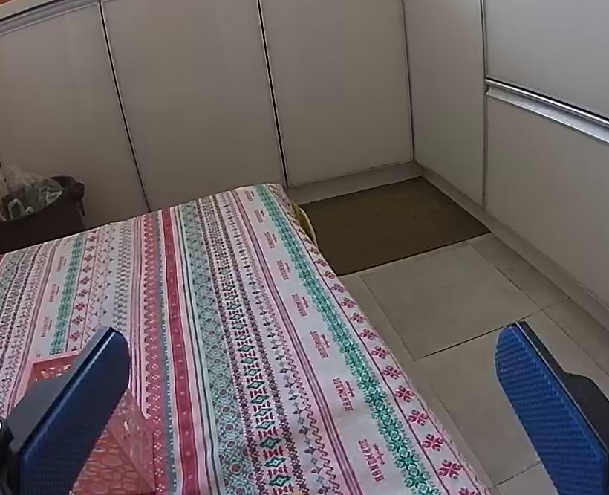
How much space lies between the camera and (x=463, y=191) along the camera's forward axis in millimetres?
1128

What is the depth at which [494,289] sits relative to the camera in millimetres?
922

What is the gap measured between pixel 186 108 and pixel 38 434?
1.152 meters

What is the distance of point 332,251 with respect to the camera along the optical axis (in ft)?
3.765

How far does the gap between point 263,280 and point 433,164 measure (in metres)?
0.864

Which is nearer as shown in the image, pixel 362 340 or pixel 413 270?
pixel 362 340

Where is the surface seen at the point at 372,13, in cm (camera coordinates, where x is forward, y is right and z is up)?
(110.8, 18.3, 62.7)

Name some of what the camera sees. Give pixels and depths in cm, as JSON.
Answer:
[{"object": "floor mat", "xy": [388, 223], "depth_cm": 121.8}, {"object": "holder", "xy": [118, 461], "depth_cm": 28.0}]

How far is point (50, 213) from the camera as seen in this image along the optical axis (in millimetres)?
920

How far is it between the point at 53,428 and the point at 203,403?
0.332 meters

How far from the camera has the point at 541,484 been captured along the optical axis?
0.532 meters

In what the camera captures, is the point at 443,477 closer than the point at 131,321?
Yes

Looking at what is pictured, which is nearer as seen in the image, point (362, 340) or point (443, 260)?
point (362, 340)

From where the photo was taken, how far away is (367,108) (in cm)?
124.5

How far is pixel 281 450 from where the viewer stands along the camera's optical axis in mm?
332

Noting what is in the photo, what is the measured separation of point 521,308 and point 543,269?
0.118 metres

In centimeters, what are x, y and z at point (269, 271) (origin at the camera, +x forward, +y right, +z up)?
(55.1, -4.2, -2.9)

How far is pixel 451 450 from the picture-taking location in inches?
12.16
